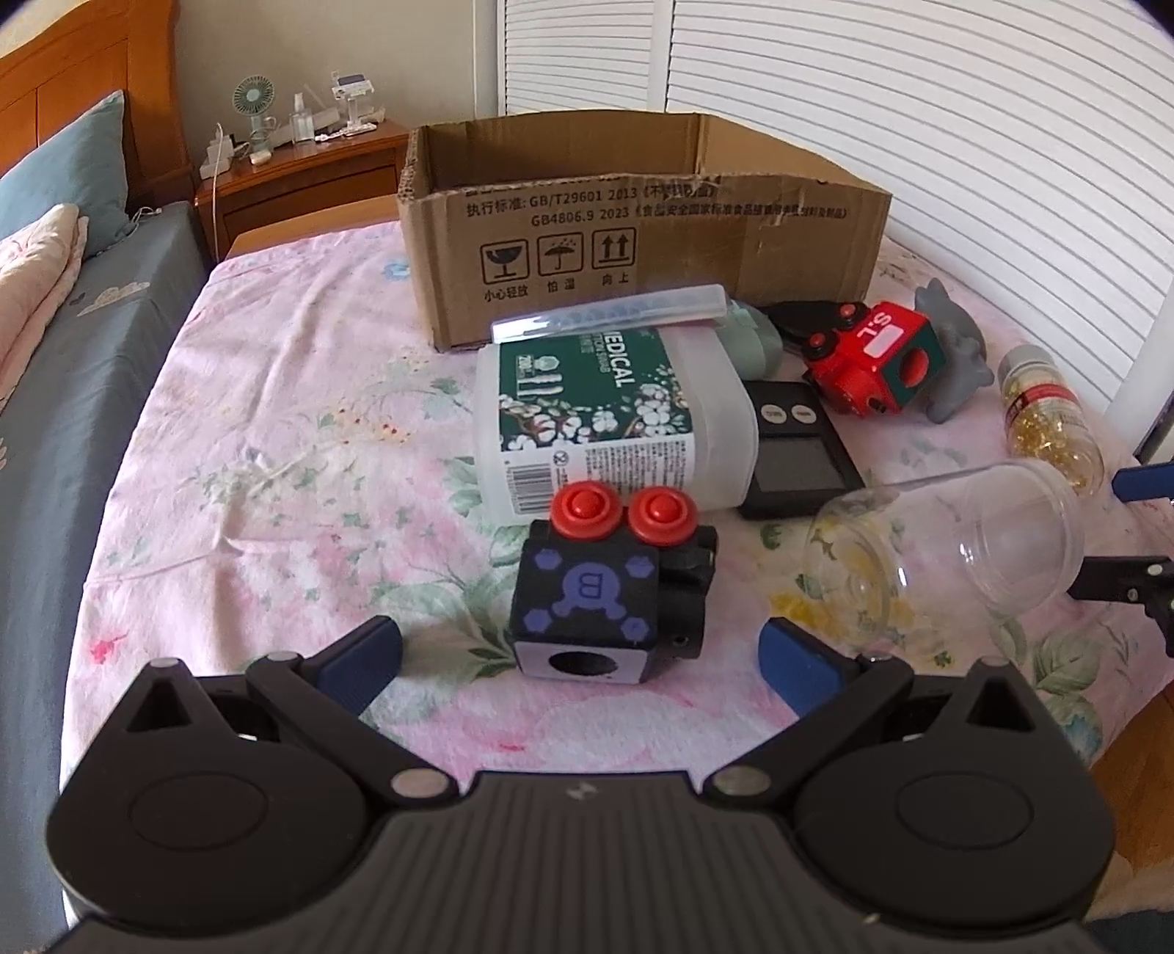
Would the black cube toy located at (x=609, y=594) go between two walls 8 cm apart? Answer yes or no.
Yes.

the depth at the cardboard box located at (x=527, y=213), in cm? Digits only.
20.0

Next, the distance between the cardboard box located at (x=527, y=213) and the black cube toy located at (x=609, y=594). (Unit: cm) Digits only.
15.7

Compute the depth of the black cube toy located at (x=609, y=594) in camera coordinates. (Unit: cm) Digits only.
12.9

